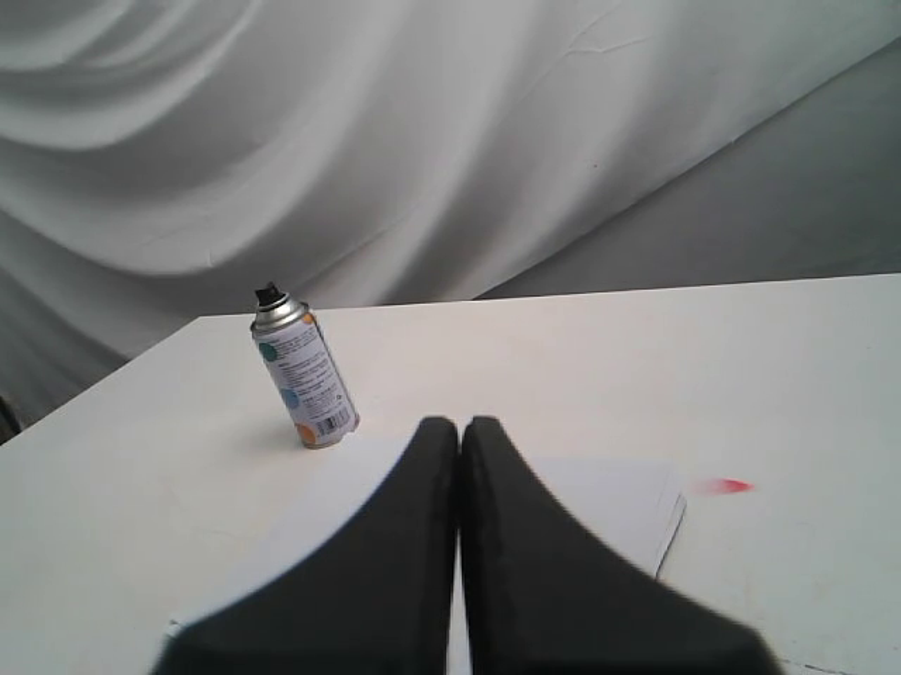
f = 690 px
The object referred to as the can is roughly sixteen centimetres long.
In the real scene, the paper near [618, 505] and the can near [306, 376] are separated by thirty-one centimetres, point to point.
The paper lies at roughly forty-six centimetres from the camera.
